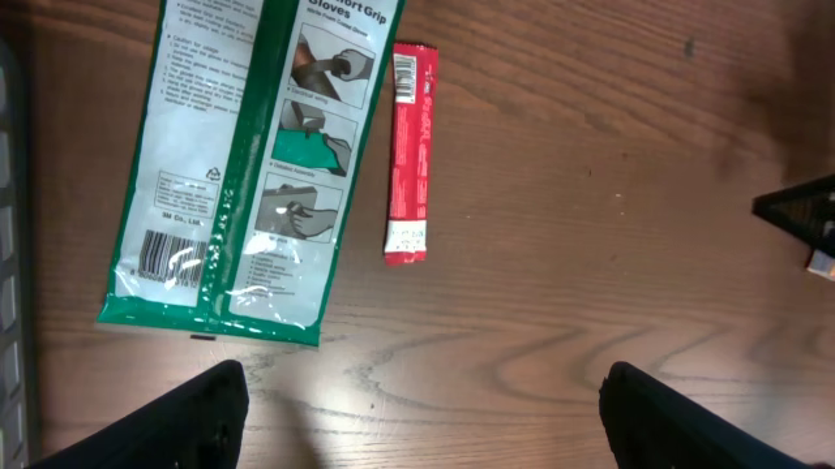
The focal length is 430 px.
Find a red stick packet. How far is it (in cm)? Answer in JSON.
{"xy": [415, 56], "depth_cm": 29.3}
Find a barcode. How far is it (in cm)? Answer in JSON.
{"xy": [172, 254], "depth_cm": 26.5}
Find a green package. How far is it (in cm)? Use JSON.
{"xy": [265, 82], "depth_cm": 26.0}
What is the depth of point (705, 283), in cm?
43.1
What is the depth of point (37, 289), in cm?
26.0
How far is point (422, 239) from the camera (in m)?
0.32
